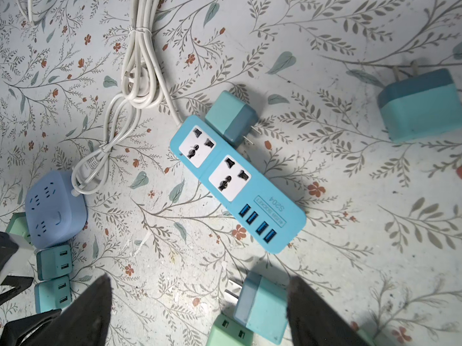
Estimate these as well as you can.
1. To put the blue power strip at [257, 204] on the opposite side of the teal plug at [54, 259] in the camera's view, should it be moved right or left?
left
2. If the blue power strip at [257, 204] and the teal plug at [54, 259] traded places, would the blue power strip at [257, 204] end up to the left or right of the teal plug at [54, 259]?
left
